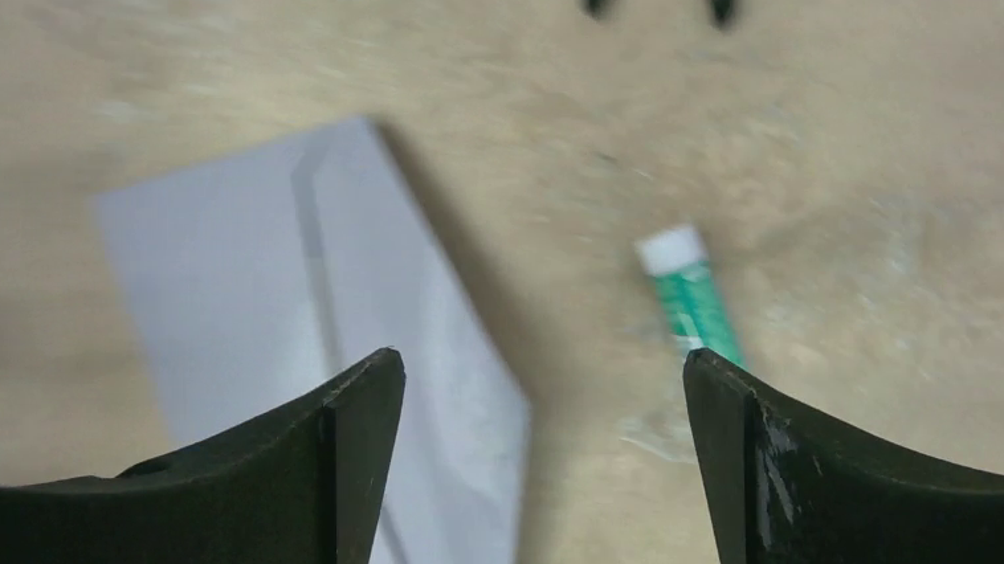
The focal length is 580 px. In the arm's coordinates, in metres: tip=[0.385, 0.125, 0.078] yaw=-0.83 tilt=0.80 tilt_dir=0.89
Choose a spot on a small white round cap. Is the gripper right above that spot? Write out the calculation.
Small white round cap: pixel (673, 249)
Where the gripper would land: (571, 366)
Error right in the picture ≈ 0.036 m
Error up in the picture ≈ 0.041 m
Picture right, in the arm's axes = (cos(yaw), sin(yaw)) = (cos(-0.83), sin(-0.83)) = (0.675, -0.738)
Picture up, in the arm's axes = (-sin(yaw), cos(yaw)) = (0.738, 0.675)
Move = error right * picture right + error up * picture up = 0.036 * (0.675, -0.738) + 0.041 * (0.738, 0.675) = (0.055, 0.001) m
New position = tip + move = (0.385, 0.125) + (0.055, 0.001) = (0.440, 0.126) m
Distance to move = sqrt(0.055^2 + 0.001^2) = 0.055 m
Lined up (within 0.02 m)? 0.055 >= 0.02, so no
